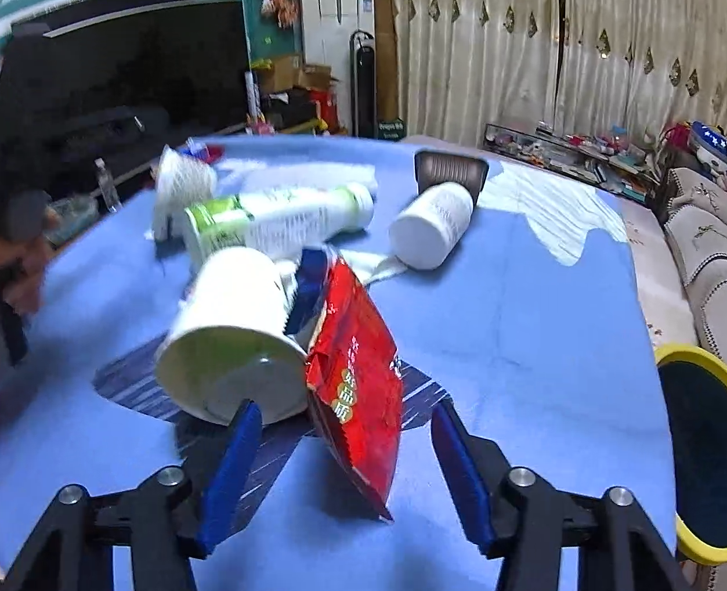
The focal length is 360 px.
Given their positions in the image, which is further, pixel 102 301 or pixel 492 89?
pixel 492 89

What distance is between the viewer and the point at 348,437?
10.9cm

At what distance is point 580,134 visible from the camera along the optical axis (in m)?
2.10

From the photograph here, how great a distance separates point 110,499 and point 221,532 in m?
0.03

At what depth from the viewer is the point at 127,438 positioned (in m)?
0.16

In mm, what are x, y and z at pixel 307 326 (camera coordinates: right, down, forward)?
(-22, 12, 141)

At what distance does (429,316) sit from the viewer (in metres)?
0.24

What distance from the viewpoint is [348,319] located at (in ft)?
0.47

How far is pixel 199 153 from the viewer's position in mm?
464

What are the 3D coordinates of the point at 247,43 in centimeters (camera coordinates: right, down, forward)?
(-65.0, -150.1, 163.3)

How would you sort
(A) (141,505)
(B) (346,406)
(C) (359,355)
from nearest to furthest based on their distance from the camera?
(A) (141,505)
(B) (346,406)
(C) (359,355)

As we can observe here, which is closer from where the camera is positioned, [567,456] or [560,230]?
[567,456]

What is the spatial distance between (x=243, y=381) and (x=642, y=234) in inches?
80.55

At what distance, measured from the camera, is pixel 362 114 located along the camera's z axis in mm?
2283

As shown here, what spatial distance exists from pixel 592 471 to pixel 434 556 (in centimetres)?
9.9

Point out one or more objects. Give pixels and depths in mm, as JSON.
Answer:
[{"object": "red packet", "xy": [357, 381], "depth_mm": 131}, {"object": "blue table", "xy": [494, 317], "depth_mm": 235}, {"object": "small dark tray", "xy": [450, 169], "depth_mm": 300}]

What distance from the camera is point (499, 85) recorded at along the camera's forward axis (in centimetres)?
219.6

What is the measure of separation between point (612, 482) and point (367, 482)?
144 millimetres
